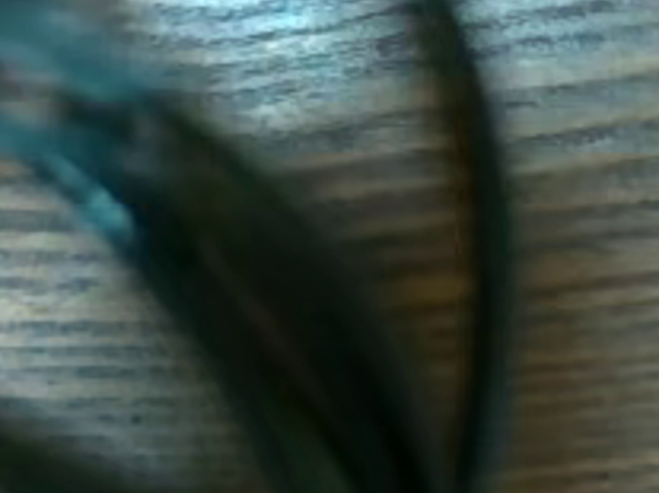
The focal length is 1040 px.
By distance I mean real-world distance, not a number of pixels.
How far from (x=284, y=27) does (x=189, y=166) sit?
0.018 metres

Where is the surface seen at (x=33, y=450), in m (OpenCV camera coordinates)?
(-0.032, 0.022, 0.117)

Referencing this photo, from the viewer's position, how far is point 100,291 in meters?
0.114

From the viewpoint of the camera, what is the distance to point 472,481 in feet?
0.372

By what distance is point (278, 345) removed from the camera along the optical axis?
0.113 metres

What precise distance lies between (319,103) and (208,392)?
0.110 feet

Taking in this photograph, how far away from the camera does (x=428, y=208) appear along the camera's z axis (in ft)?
0.365

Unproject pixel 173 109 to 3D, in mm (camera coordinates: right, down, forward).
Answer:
(-16, -14, 112)

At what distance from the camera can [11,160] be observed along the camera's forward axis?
11.4 centimetres

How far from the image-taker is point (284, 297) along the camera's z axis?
0.113 metres

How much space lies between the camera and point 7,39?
0.113 m

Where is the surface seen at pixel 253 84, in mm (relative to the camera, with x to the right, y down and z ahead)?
(-8, -17, 111)

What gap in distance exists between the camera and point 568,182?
0.110 m

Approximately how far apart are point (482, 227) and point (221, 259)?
2.8 cm

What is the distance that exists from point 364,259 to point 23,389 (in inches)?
1.56

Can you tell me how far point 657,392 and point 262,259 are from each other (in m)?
0.046

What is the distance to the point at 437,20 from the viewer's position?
0.358 ft

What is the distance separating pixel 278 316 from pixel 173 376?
0.013 m
